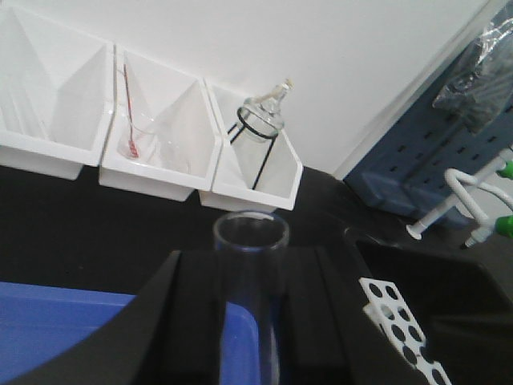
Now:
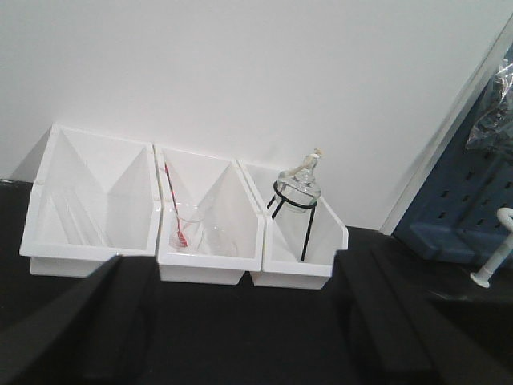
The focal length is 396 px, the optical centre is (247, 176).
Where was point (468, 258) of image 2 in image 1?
[408, 211]
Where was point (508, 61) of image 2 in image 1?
[494, 25]
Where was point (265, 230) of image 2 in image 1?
[221, 152]
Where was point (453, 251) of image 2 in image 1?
[396, 203]
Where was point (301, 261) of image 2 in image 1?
[252, 189]
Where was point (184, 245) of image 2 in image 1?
[135, 156]
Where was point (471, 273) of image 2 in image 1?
[407, 225]
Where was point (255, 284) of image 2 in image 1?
[202, 203]
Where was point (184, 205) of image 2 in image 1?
[140, 115]
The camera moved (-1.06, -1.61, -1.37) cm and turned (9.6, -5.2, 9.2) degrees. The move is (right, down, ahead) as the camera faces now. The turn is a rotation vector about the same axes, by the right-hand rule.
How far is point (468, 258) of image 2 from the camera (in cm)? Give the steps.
Same point in image 1: (408, 211)
Lens distortion: small
Corrected for the turn = (408, 211) rotated by (-9.6, 5.2, -9.2) degrees = (466, 251)
Shift in y = 251 - 258 = -7 px, too small to triangulate
Depth by eye: about 92.6 cm
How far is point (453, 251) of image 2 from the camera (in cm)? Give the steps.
Same point in image 1: (396, 203)
Lens distortion: small
Corrected for the turn = (396, 203) rotated by (-9.6, 5.2, -9.2) degrees = (450, 244)
Shift in y = 244 - 251 = -7 px, too small to triangulate
Depth by eye: about 90.0 cm
